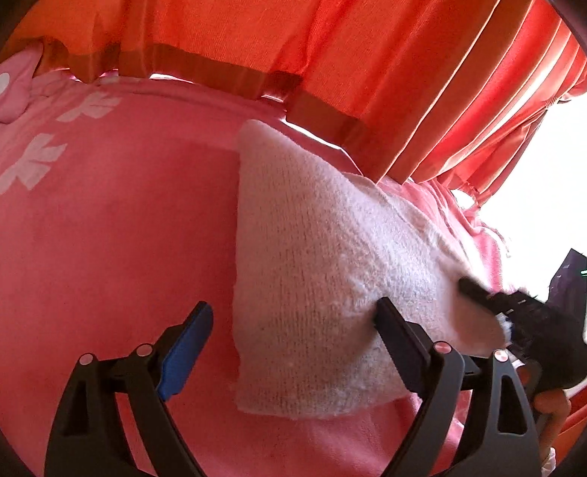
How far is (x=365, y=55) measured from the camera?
0.265 meters

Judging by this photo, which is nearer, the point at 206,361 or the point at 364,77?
the point at 206,361

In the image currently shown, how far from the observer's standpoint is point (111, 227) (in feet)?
0.426

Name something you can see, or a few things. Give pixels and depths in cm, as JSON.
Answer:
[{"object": "pink blanket", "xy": [115, 226], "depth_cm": 13.2}, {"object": "small white knitted garment", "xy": [322, 256], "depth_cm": 11.6}]

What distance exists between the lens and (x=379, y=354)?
0.334 feet

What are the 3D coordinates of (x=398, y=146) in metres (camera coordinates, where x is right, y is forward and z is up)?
(0.167, 0.323, 0.147)

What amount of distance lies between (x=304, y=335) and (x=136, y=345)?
99mm

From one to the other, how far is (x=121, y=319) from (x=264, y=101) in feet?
1.352

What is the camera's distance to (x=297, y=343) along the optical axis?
0.096m

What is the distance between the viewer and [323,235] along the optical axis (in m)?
0.123

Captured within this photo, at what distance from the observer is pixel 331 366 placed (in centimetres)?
9.4

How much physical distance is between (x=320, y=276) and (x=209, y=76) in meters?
0.381

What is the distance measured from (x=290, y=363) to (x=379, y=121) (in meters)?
0.378

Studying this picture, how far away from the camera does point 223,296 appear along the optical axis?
0.150 metres

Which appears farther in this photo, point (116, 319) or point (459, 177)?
point (459, 177)

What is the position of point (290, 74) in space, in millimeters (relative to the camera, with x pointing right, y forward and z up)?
(-4, 330, 285)

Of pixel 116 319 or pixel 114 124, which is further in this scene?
pixel 114 124

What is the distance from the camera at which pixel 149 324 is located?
11.3 cm
